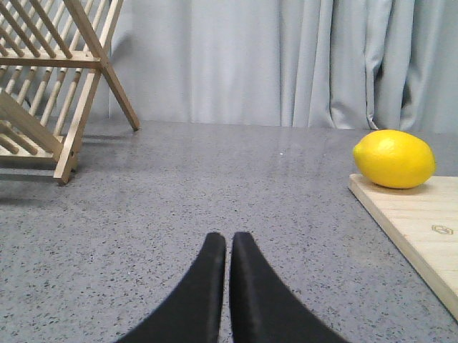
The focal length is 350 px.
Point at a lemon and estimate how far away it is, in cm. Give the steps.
Location: (391, 157)
Edges: (394, 130), (394, 187)
Apparent size = 187 - 130 = 57 px
Real size ≈ 6.3 cm
Distance from the camera = focal length · real size / apparent size = 350 · 6.3 / 57 = 38.7 cm
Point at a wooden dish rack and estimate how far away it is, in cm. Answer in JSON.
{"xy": [62, 50], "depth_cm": 47.6}
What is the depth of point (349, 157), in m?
0.572
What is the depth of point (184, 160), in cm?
53.3
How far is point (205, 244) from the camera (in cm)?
10.0
